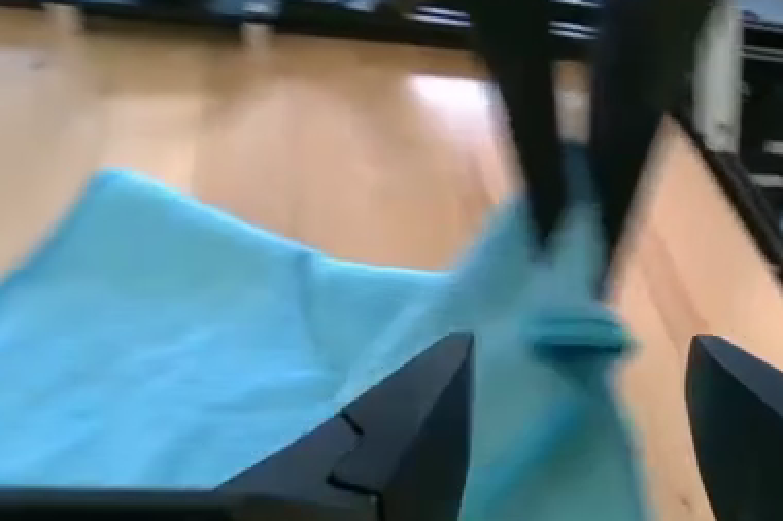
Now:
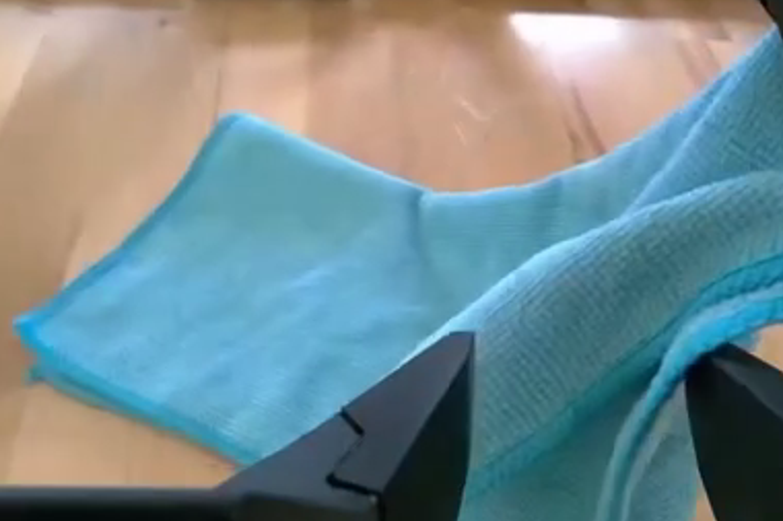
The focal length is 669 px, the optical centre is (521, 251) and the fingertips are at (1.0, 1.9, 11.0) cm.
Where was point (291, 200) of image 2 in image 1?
[170, 261]
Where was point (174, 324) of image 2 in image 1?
[25, 394]
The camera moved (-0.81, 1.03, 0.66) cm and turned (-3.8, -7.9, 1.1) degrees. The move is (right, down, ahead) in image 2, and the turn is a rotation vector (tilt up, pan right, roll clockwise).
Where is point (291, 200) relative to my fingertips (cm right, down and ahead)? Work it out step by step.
Match in image 1: (170, 261)
Lens distortion: small
Corrected for the turn = (170, 261) rotated by (3.8, 7.9, -1.1) degrees = (280, 223)
Parallax in y = 223 − 200 = 23 px
Pixels from centre = 223 − 251 = -28 px
Depth = (focal length × move down − pixels from centre × move ahead) / parallax = (669 × 1.03 − (-28) × 0.66) / 23 = (689.07 − (-18.48)) / 23 = 707.55 / 23 = 30.8 cm
Right of the camera = (x − centre x) × depth / focal length = (291 − 521) × 30.8 / 669 = -10.6 cm
Down from the camera = (y − centre y) × depth / focal length = (200 − 251) × 30.8 / 669 = -2.3 cm
From the fingertips = (right, down, depth) − fingertips = (-10.6, -2.3, 30.8) − (1.0, 1.9, 11.0) = (-11.6, -4.2, 19.8) cm
If I closed now, would that point be between the fingertips? no
